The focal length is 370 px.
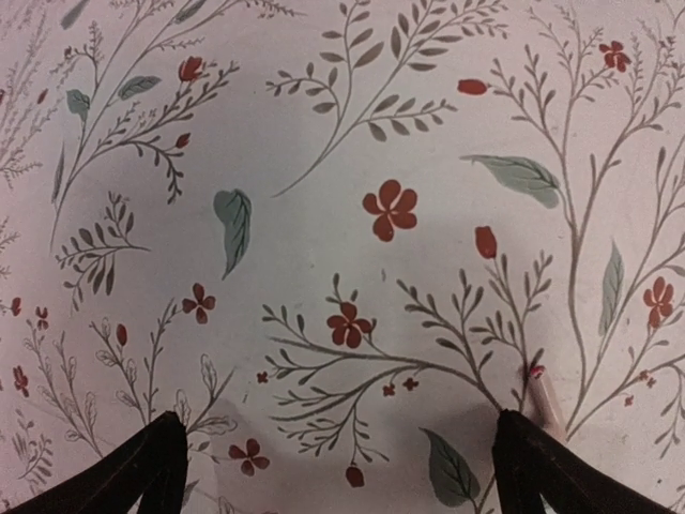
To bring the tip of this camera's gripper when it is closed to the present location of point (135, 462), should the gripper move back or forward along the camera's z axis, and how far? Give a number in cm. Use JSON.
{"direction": "back", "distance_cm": 2.8}

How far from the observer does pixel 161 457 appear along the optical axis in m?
0.077

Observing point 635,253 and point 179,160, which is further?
point 179,160

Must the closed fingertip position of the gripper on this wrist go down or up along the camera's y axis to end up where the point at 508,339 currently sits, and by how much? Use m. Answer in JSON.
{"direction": "up", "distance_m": 0.026}

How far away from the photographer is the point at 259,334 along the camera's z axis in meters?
0.109

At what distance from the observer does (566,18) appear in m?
0.097

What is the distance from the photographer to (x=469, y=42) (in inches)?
4.05

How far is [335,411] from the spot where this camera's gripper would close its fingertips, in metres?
0.011

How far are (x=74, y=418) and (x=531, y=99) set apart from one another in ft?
0.719

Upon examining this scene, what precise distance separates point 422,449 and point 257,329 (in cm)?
6.3

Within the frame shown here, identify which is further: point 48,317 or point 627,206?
point 48,317

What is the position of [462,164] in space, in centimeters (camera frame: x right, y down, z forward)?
(3.6, -2.6, 10.1)

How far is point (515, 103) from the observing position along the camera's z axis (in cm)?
9.9

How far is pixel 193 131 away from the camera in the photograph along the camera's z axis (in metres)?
0.118

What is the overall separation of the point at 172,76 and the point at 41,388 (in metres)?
0.156

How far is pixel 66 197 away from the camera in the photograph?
5.04 inches

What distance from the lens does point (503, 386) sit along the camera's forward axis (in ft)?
0.313

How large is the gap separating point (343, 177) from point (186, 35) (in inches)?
3.63

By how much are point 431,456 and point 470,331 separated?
41 mm

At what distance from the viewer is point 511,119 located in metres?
0.099

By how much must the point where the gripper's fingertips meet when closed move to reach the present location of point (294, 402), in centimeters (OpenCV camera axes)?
(-1.4, -0.6, 1.2)

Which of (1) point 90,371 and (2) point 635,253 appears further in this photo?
(1) point 90,371

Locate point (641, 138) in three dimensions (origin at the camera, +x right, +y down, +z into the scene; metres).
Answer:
(0.103, -0.039, 0.091)

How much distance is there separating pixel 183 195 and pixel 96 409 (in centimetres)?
9.8

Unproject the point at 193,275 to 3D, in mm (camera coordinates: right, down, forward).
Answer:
(-48, 8, 114)
